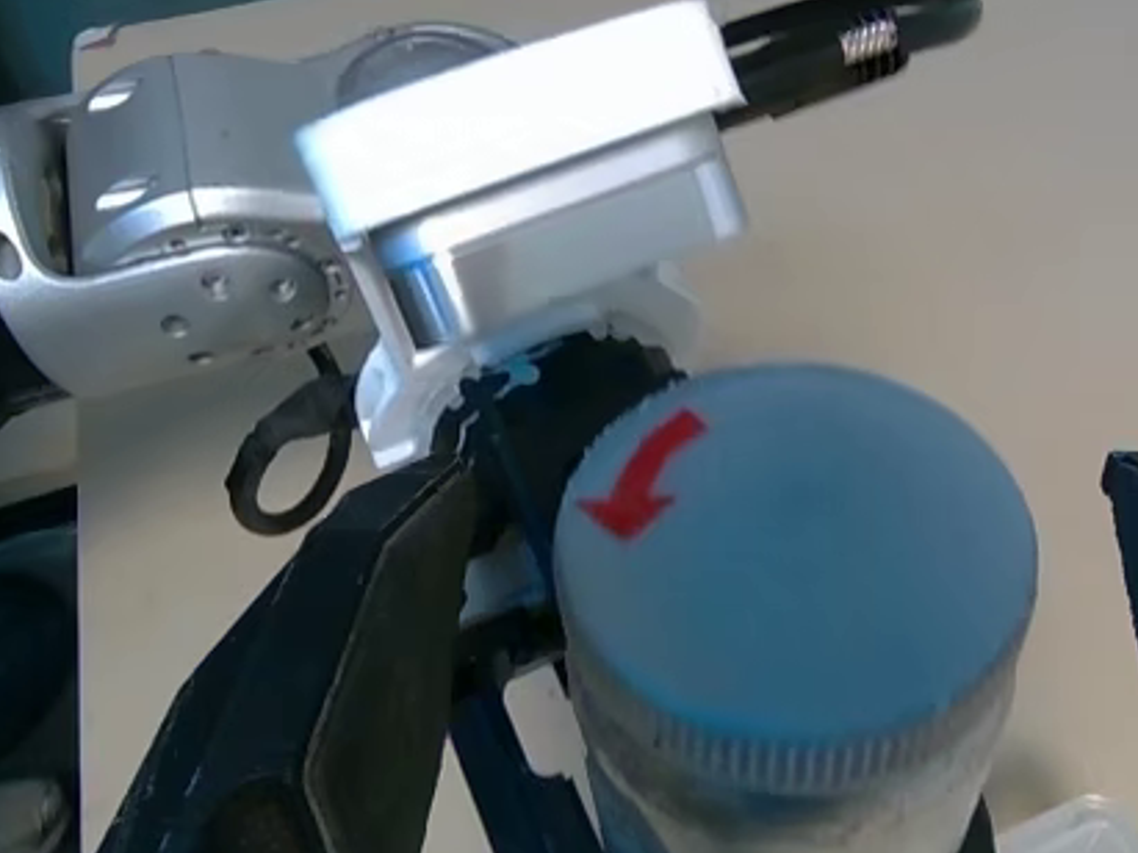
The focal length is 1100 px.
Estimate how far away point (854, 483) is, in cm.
12.7
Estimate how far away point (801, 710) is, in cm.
10.8
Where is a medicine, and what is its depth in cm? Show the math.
Location: (796, 552)
Edge pixels: (568, 654), (1014, 654)
Size in the image = 1014 - 568 = 446 px
Physical size: about 4.7 cm
Depth = focal length * physical size / size in the image = 1100 * 4.7 / 446 = 11.6 cm
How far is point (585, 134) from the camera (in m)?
0.13
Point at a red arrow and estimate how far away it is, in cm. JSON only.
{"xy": [629, 510], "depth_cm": 12.5}
